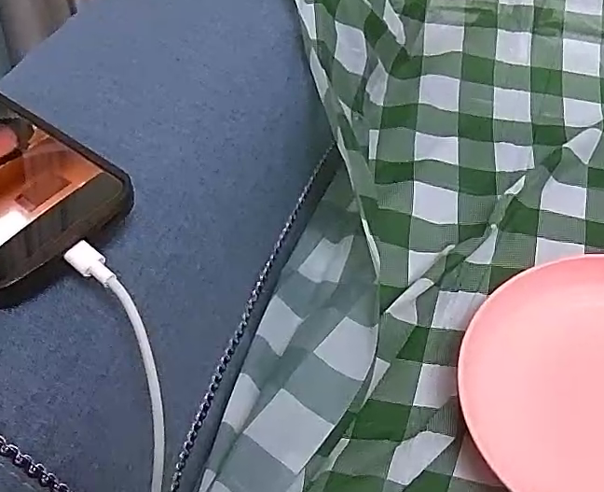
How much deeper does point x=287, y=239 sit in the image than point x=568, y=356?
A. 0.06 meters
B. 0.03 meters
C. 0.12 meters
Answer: A.
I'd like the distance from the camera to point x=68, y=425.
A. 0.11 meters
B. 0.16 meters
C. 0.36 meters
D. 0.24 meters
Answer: D.
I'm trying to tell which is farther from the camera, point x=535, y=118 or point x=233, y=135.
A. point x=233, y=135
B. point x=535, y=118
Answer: B.
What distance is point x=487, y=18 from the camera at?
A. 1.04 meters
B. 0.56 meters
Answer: B.
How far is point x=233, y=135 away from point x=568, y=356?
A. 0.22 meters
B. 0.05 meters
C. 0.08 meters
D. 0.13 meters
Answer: A.
